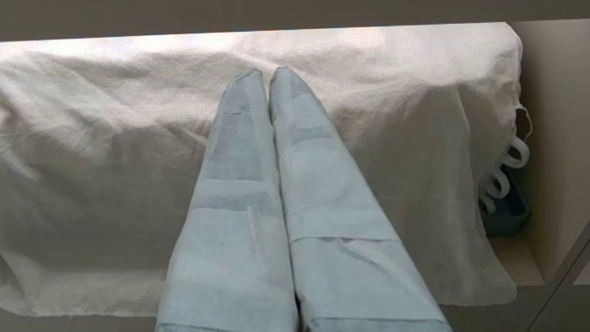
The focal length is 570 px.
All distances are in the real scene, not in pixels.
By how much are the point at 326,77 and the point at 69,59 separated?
1.039 ft

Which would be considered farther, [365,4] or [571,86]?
[571,86]

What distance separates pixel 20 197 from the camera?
67.2 cm

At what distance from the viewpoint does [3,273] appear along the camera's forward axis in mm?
697

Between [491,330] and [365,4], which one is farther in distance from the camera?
[491,330]

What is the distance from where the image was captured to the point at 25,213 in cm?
68.3

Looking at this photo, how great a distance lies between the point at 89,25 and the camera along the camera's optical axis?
1.335 feet

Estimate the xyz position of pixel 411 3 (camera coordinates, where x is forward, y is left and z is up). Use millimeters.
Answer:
(426, -85, 119)

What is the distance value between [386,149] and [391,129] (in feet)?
0.082

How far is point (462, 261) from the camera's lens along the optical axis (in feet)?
2.392

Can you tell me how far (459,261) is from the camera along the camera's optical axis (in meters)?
0.729

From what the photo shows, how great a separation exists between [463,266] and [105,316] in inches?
17.40

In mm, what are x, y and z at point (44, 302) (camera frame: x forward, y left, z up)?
(694, 311, -170)

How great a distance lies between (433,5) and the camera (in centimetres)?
42.9

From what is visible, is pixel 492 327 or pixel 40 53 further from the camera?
pixel 492 327

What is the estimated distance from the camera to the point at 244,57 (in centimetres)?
69.2

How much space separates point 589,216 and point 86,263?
0.586 metres

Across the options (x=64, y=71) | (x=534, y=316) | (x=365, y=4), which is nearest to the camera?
(x=365, y=4)

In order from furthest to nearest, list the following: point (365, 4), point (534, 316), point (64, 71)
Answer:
point (534, 316) → point (64, 71) → point (365, 4)

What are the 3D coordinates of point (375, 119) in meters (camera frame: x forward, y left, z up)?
(0.670, -0.089, 0.054)

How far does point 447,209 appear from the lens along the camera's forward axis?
706 millimetres

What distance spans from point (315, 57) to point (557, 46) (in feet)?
0.899

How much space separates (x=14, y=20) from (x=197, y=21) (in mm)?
137
